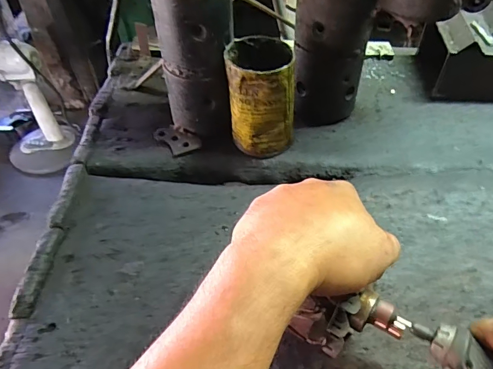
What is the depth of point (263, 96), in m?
0.439
